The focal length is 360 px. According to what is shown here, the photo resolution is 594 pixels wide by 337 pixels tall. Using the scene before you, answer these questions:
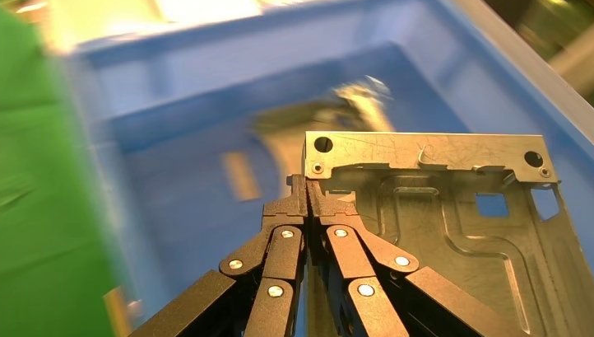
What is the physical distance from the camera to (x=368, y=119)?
331 mm

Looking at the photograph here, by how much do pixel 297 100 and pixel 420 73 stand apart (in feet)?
0.492

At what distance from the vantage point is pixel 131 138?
11.95 inches

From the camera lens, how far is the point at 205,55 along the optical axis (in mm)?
317

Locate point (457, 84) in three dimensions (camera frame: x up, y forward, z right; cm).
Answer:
(8.6, 37.5, 16.4)

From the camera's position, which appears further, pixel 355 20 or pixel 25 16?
pixel 25 16

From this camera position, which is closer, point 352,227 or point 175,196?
point 352,227

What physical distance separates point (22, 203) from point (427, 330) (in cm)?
58.4

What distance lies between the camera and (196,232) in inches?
10.77

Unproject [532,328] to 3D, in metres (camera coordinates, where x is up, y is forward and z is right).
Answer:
(-0.065, 0.144, 0.095)

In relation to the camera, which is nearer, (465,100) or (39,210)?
(465,100)

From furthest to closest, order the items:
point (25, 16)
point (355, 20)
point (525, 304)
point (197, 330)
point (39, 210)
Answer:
point (25, 16)
point (39, 210)
point (355, 20)
point (525, 304)
point (197, 330)

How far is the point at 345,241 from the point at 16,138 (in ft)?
2.066

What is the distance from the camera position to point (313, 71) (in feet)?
1.245

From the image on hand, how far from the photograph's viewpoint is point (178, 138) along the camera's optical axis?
312 millimetres

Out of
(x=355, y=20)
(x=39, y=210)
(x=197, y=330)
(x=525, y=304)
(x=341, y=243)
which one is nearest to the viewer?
(x=197, y=330)

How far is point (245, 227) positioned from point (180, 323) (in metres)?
0.205

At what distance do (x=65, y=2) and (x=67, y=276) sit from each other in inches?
13.14

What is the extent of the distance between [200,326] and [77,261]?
1.600 ft

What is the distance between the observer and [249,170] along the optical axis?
12.09 inches

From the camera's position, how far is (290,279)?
9.2cm

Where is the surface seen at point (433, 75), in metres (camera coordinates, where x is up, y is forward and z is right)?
(0.100, 0.396, 0.148)

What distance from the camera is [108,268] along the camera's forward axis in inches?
18.90
